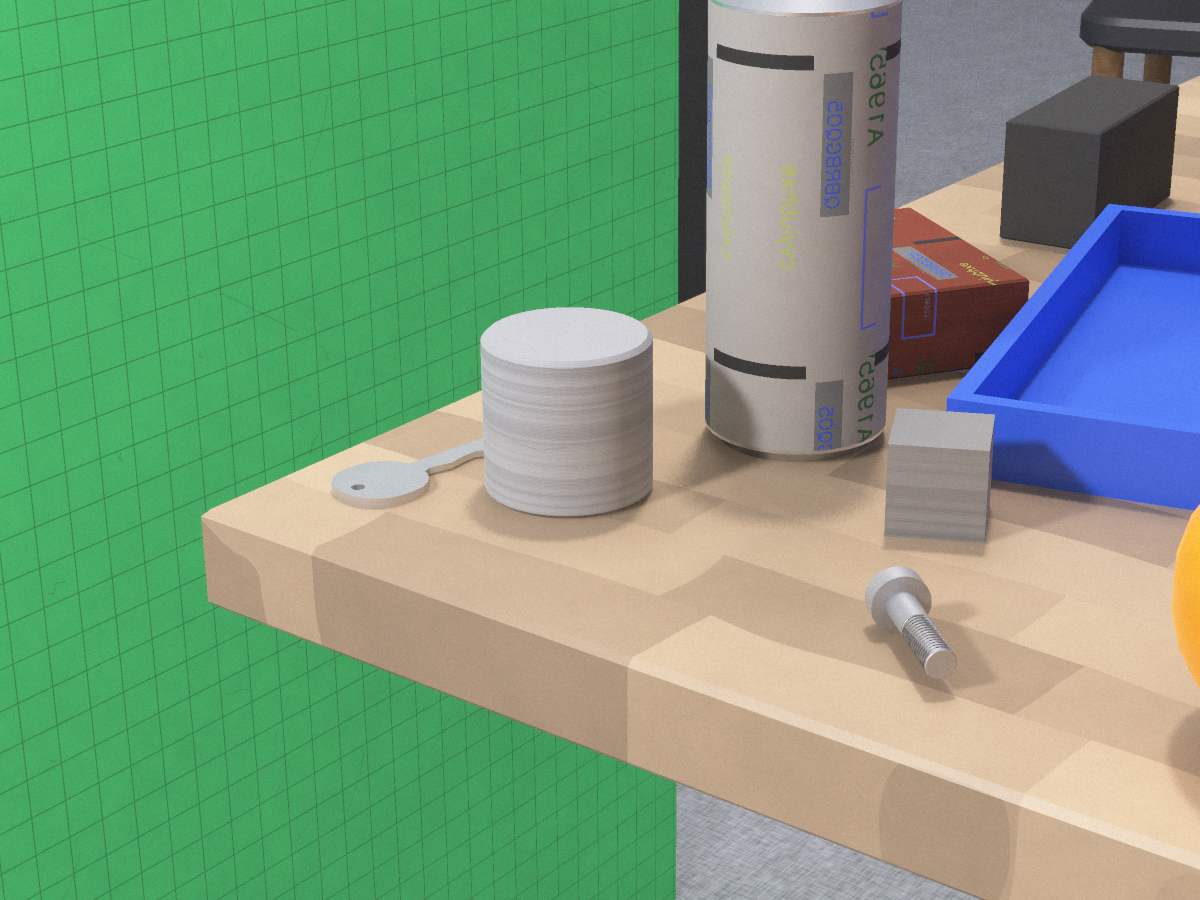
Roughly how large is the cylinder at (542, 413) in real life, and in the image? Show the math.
Real size ≈ 4.6 cm
Edges: (483, 413), (652, 413)
Apparent size = 652 - 483 = 169 px
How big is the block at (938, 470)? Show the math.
Real size ≈ 3.5 cm
Edges: (934, 539), (943, 411)
Apparent size = sqrt((943 - 934)^2 + (539 - 411)^2) = 128 px
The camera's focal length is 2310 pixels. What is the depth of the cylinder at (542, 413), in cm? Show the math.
Depth = focal length * real size / apparent size = 2310 * 4.6 / 169 = 62.9 cm
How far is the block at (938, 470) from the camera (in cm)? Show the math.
Depth = focal length * real size / apparent size = 2310 * 3.5 / 128 = 63.2 cm
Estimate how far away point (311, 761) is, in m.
1.242
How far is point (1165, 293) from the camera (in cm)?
79.0
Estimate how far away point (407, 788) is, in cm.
131.5
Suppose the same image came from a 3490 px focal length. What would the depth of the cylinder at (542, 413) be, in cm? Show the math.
Depth = focal length * real size / apparent size = 3490 * 4.6 / 169 = 95.0 cm
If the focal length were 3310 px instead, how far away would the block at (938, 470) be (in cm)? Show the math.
Depth = focal length * real size / apparent size = 3310 * 3.5 / 128 = 90.5 cm
